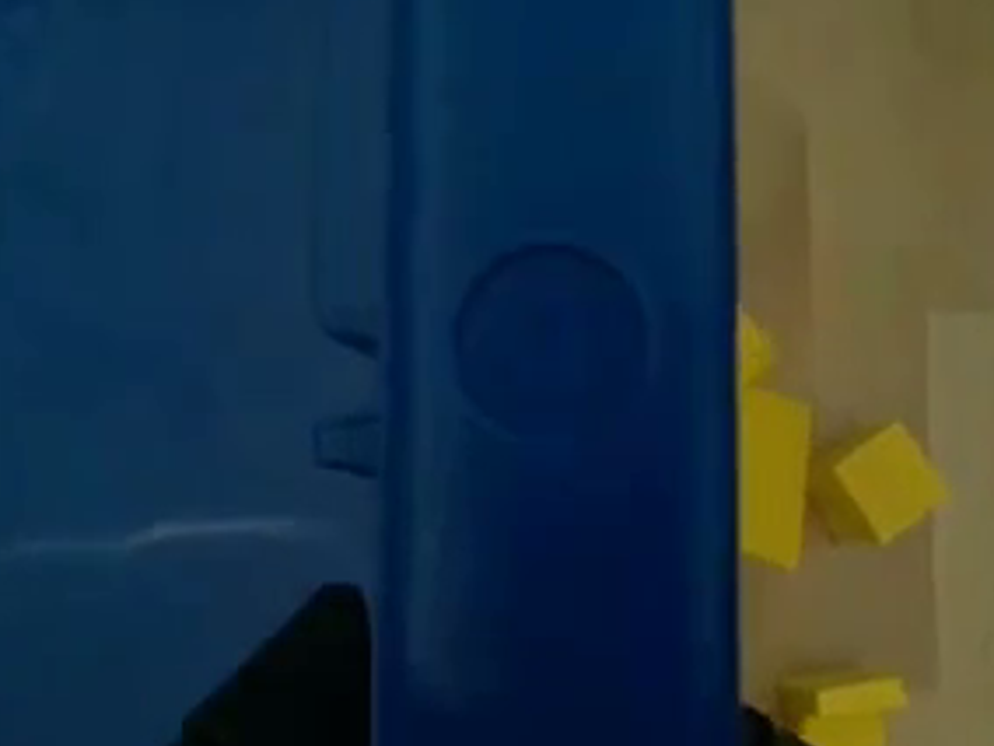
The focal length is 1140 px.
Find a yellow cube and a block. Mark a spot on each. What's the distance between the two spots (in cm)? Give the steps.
Yellow cube: pixel (775, 415), depth ~ 38.9 cm
Block: pixel (876, 485), depth ~ 37.3 cm
Difference in the image plane ~ 3.6 cm
Depth difference = 38.9 - 37.3 = 1.6 cm
Straight-line distance = sqrt(difference in the image plane**2 + depth difference**2) = sqrt(3.6**2 + 1.6**2) = 3.9 cm
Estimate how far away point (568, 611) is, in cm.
6.6
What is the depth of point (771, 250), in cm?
41.7
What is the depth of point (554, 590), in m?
0.07
